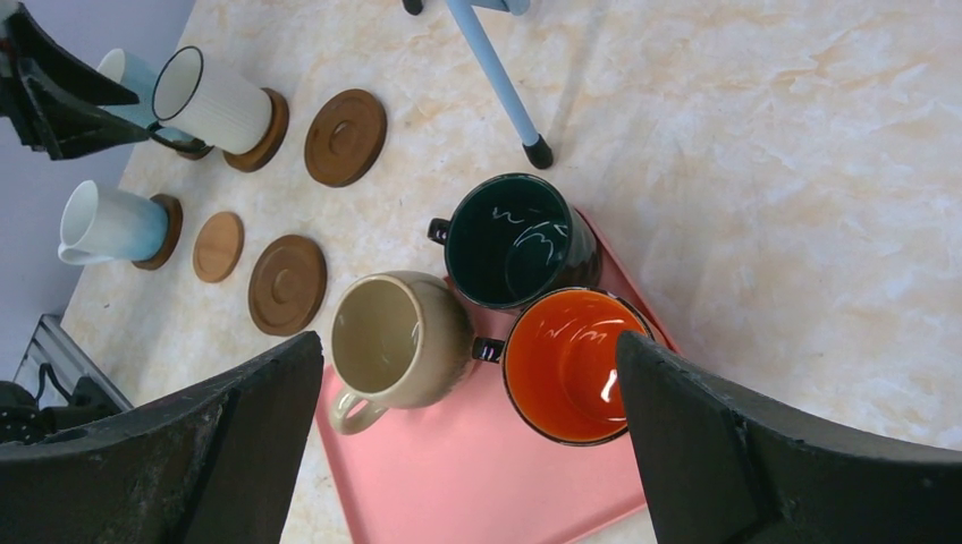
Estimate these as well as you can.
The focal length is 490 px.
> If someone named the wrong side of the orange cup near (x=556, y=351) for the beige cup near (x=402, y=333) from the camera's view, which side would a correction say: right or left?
left
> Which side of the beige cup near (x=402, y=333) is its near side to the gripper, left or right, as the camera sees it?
right
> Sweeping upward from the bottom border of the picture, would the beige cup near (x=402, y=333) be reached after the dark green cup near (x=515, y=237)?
no
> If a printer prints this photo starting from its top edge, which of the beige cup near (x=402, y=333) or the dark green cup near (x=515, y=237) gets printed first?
the dark green cup
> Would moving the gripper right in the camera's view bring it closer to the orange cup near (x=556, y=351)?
yes
